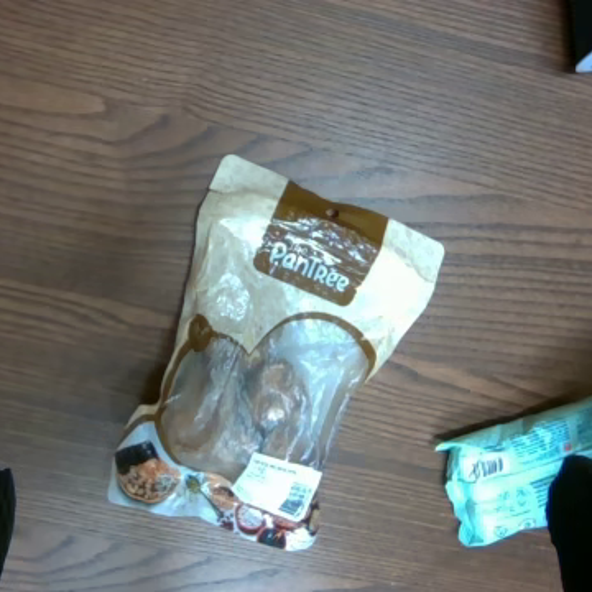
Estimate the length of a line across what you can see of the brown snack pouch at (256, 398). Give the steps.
Actual span ≈ 21.4 cm
Endpoints: (207, 520), (335, 205)
Span in the image = √((335 - 207)² + (520 - 205)²) = 340 px
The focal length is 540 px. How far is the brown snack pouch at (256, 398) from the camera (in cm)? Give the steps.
Distance = focal length · actual span / span in the image = 540 · 21.4 / 340 = 34.0 cm
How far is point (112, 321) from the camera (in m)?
0.35
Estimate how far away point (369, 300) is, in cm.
34.1
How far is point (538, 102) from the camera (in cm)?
35.2
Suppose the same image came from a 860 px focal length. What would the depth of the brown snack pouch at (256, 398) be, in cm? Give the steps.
Distance = focal length · actual span / span in the image = 860 · 21.4 / 340 = 54.1 cm
